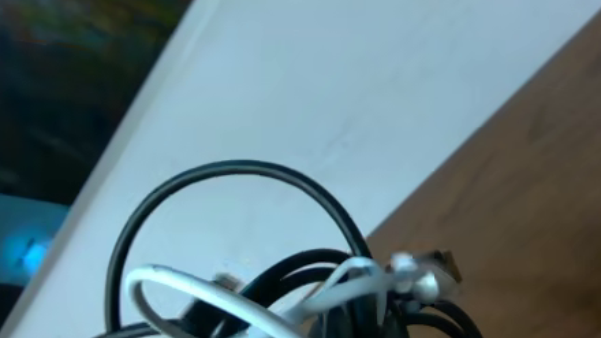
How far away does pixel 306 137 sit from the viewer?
588mm

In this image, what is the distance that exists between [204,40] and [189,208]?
0.788 feet

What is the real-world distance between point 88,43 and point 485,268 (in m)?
0.552

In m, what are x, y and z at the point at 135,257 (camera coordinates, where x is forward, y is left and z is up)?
(0.701, 0.252, -0.138)

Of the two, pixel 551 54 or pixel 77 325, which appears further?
pixel 77 325

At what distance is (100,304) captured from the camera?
29.84 inches

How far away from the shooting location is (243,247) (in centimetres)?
67.8

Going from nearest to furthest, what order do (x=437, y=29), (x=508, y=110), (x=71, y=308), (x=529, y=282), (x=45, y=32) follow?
(x=529, y=282)
(x=437, y=29)
(x=508, y=110)
(x=45, y=32)
(x=71, y=308)

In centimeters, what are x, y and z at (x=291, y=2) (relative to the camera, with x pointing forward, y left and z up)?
(51.4, 0.8, 18.7)

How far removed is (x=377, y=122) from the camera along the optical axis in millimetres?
571

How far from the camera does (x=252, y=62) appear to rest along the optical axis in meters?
0.549

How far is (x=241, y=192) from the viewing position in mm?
635

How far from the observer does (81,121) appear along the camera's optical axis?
25.67 inches

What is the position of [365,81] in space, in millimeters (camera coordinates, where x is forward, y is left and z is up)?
(547, -81, 107)

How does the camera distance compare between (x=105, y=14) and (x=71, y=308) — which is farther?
(x=71, y=308)

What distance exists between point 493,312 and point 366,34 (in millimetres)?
334

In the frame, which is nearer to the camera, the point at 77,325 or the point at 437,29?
the point at 437,29

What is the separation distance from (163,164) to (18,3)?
255mm

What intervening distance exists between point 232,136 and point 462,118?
0.982ft

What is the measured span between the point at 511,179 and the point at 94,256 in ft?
2.010

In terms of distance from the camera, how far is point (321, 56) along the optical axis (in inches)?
21.21

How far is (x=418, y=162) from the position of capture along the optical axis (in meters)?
0.593

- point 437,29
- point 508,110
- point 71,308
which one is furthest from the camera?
point 71,308
